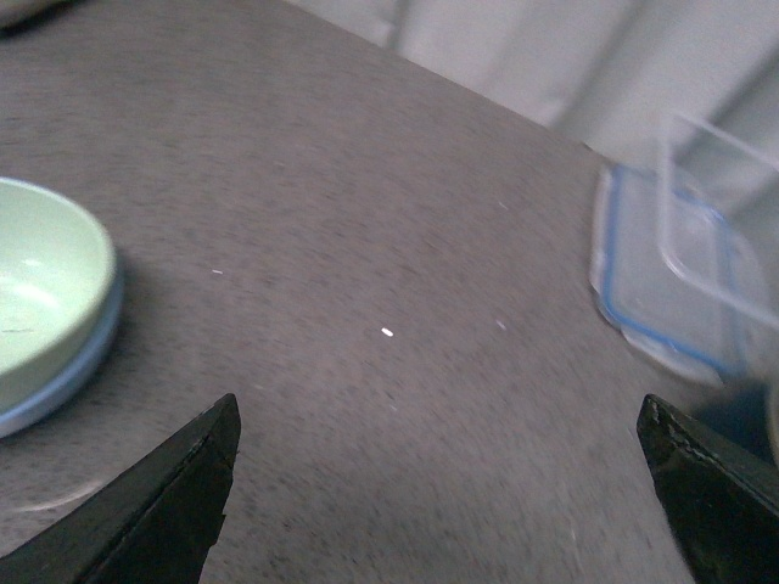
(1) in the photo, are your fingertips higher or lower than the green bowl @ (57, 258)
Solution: lower
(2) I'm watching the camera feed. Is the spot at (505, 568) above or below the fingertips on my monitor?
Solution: below
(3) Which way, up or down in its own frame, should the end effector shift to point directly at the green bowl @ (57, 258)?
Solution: down
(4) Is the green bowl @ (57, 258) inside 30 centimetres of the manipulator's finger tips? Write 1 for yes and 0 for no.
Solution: 1
